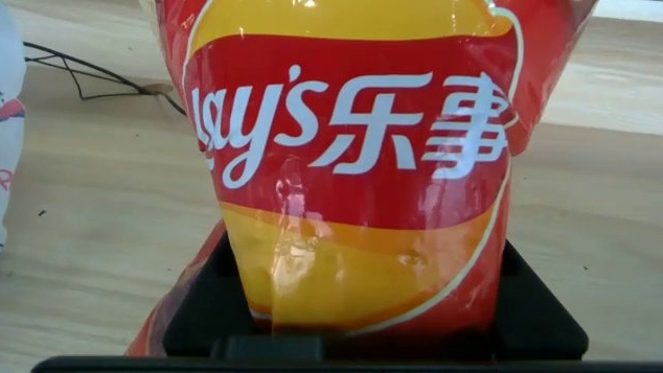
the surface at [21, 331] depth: 7.0 inches
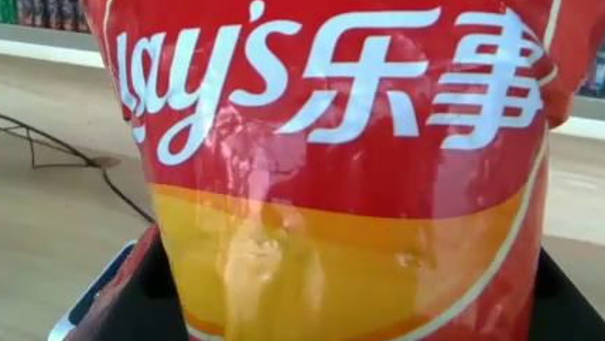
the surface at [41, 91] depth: 24.6 inches
